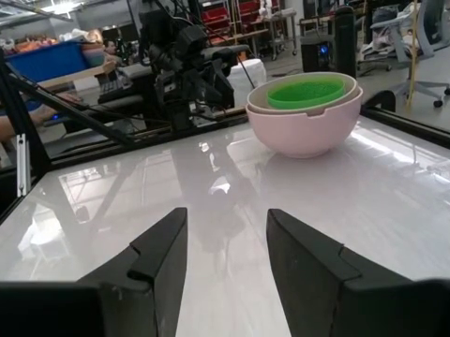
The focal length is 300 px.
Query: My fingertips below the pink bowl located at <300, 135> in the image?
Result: Yes.
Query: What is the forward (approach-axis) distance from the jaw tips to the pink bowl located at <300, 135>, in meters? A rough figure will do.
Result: Along where the gripper points, the separation between its tips and the pink bowl located at <300, 135> is 0.36m.
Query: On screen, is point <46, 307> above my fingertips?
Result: No.
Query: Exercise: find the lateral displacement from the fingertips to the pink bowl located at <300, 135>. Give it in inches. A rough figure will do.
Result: The TCP must translate sideways to align with the pink bowl located at <300, 135>, by 6in right.
